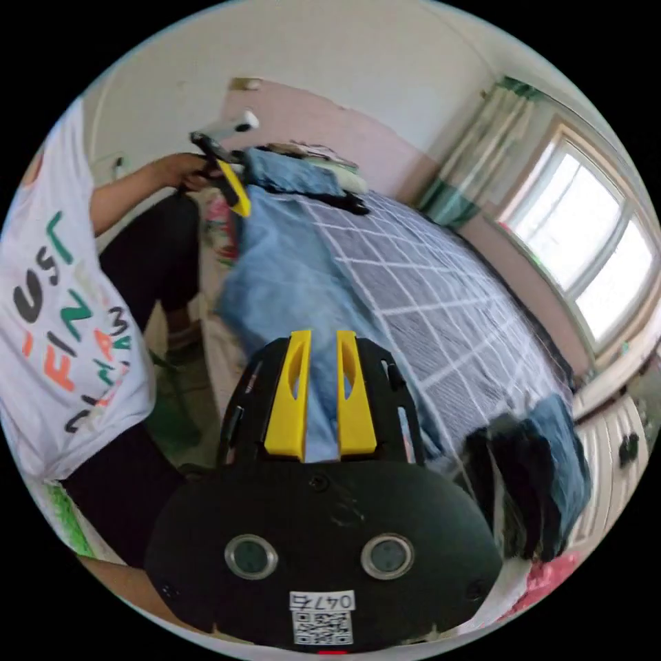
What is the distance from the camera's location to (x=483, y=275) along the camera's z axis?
50.86 inches

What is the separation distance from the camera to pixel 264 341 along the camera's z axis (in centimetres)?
28.5

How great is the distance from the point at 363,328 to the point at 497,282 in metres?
1.923

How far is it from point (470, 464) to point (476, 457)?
0.020m

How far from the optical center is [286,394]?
0.251 feet

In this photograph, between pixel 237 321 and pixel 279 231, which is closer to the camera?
pixel 237 321

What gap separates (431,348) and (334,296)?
11.07 inches

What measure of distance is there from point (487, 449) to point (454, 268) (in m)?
0.988

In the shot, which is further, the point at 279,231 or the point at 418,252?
the point at 418,252

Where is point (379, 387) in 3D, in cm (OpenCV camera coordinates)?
(2.1, 2.4, 8.0)

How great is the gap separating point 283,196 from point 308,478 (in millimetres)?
818

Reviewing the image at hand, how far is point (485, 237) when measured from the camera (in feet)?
4.543

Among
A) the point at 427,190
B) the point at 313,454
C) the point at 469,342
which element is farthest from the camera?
the point at 427,190

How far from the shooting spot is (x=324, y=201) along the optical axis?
74.3 cm

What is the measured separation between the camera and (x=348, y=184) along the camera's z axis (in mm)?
957

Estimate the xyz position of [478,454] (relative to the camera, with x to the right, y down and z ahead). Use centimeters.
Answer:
(31.5, 26.0, 29.1)

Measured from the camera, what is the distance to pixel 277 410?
7.0cm

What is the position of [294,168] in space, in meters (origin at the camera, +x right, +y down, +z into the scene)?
(-0.171, -0.745, 0.676)

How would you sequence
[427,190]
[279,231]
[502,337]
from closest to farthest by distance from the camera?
[279,231], [502,337], [427,190]

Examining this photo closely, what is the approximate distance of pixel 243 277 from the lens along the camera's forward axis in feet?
1.077

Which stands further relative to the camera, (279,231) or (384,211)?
(384,211)

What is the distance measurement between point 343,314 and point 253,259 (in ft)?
0.709

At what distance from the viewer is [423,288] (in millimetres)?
626
